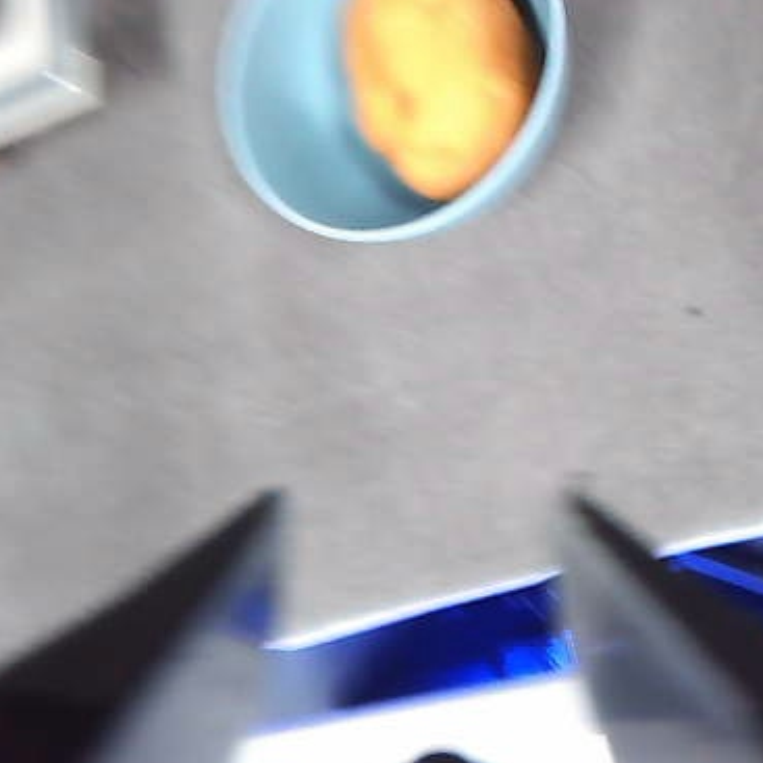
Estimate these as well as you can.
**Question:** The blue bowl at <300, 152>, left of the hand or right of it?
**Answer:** It's left for the blue bowl at <300, 152>.

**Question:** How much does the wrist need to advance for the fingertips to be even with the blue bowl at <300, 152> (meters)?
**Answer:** I'd say 0.231 m.

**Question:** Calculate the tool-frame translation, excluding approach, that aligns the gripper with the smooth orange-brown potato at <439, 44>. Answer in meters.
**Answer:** Shift 0.004 m to the right and 0.049 m up.

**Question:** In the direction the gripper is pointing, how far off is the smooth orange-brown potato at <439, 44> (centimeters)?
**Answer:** I'd say 19.1 cm.

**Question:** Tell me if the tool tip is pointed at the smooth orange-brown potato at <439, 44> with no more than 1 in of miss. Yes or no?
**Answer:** no

